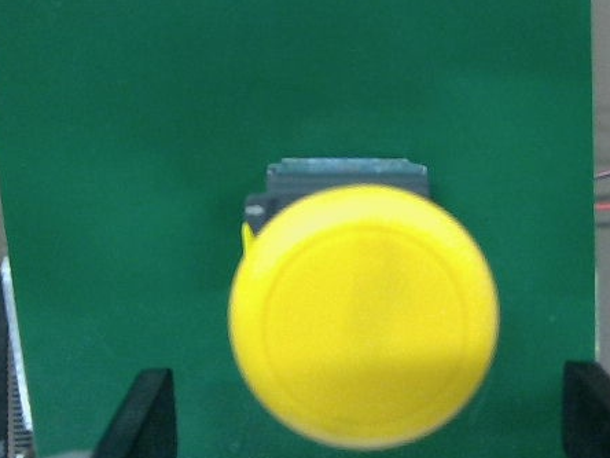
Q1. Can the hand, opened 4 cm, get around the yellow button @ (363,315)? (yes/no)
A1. no

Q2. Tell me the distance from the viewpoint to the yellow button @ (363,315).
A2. The range from the camera to the yellow button @ (363,315) is 0.136 m.

